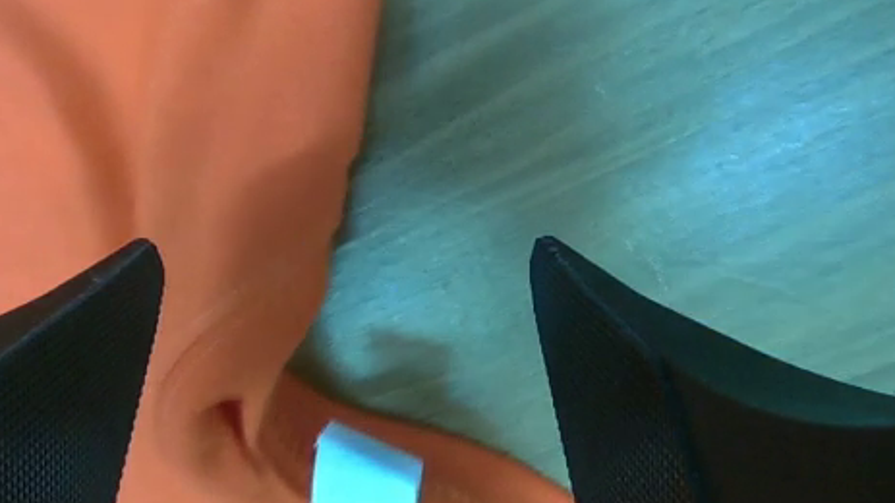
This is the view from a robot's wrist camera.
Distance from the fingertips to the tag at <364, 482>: 7 centimeters.
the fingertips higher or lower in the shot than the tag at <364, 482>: Higher.
